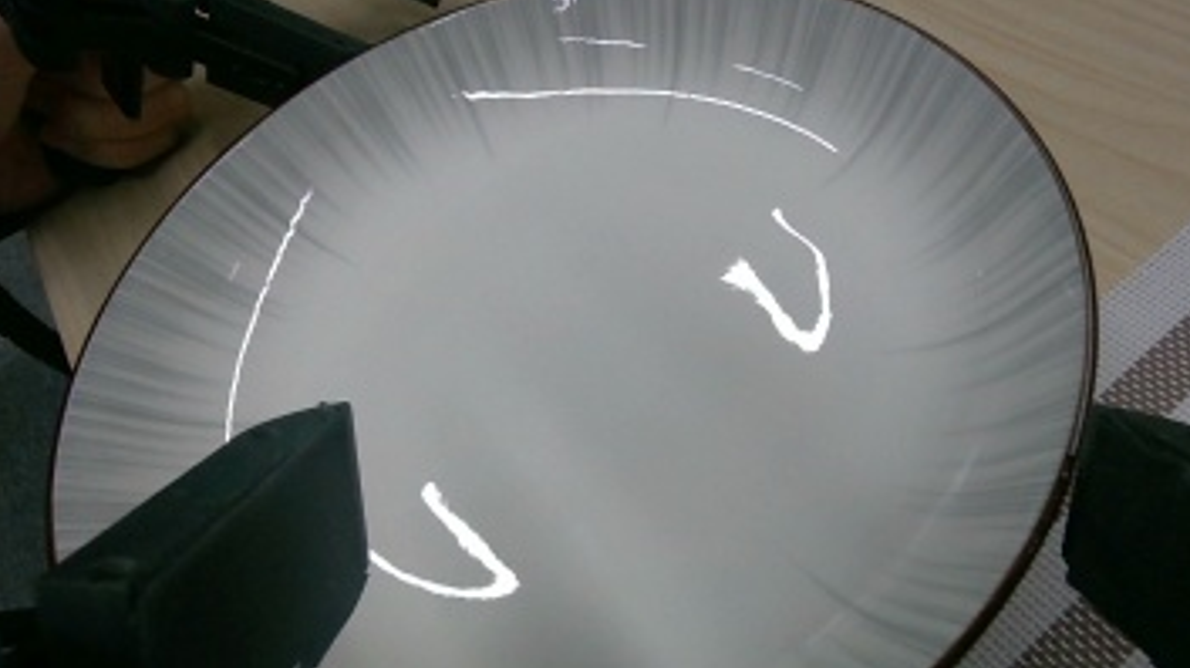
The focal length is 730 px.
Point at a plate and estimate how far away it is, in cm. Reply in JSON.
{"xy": [648, 234], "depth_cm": 18.2}
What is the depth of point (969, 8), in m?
0.22
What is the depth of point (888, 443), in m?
0.14
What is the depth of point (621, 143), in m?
0.19
